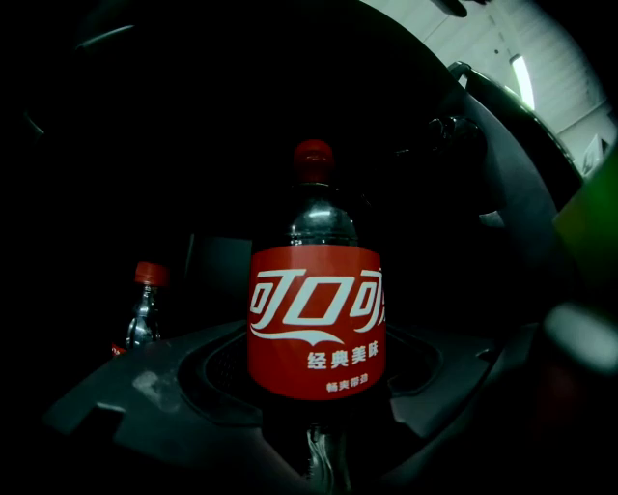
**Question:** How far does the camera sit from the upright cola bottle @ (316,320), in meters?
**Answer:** 0.065 m

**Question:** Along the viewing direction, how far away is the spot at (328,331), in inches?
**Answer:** 2.5 in

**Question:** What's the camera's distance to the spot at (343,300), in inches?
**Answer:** 2.7 in

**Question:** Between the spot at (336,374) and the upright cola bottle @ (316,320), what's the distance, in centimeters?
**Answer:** 3.2 cm

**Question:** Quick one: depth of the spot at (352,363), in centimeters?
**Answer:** 6.3 cm

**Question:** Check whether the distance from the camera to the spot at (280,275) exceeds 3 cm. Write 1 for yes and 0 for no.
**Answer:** 1

